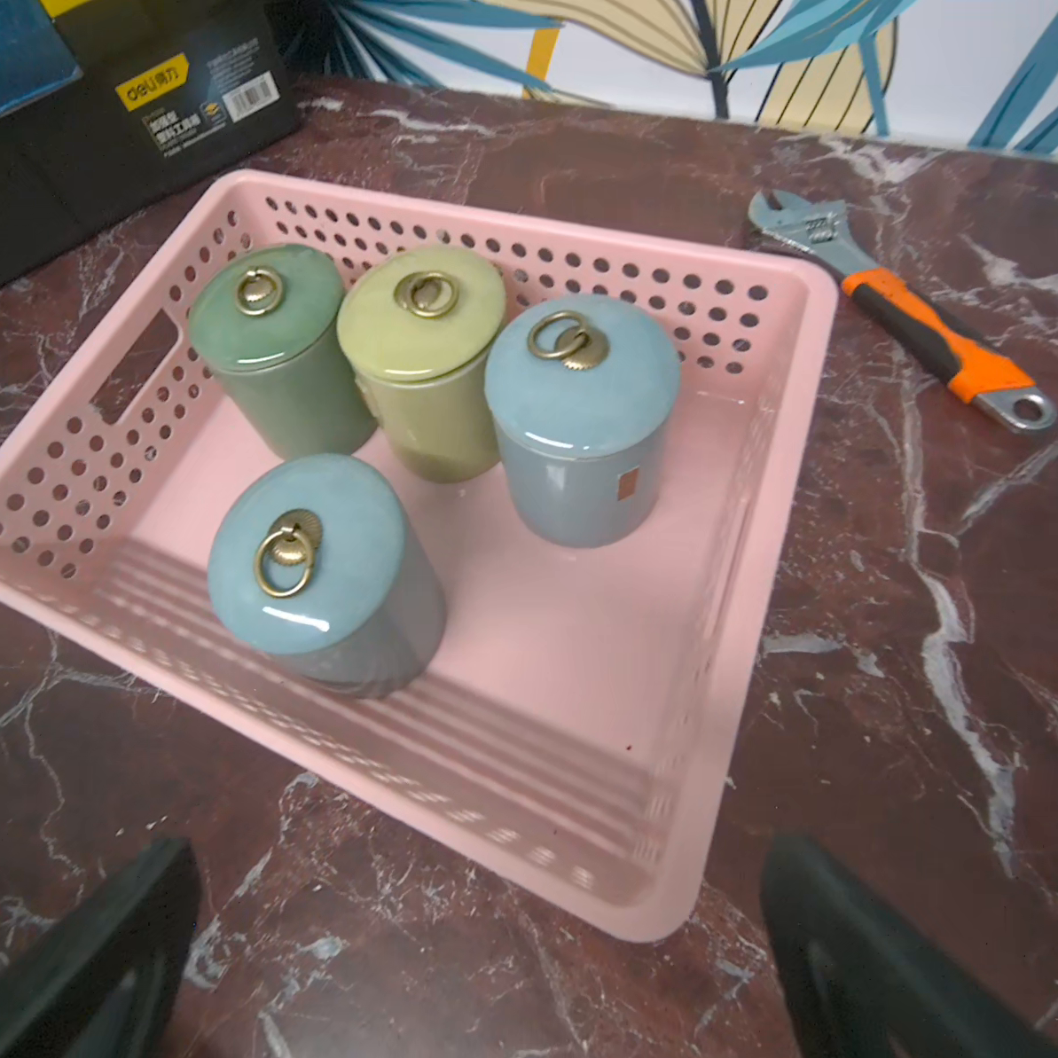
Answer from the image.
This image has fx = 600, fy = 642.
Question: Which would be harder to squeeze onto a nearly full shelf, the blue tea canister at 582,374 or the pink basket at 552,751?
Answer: The pink basket.

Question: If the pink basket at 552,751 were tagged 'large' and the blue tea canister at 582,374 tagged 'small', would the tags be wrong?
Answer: No.

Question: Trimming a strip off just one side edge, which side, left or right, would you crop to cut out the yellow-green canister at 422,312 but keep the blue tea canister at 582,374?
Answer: Left.

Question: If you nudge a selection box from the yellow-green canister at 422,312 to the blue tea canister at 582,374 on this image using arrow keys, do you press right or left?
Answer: Right.

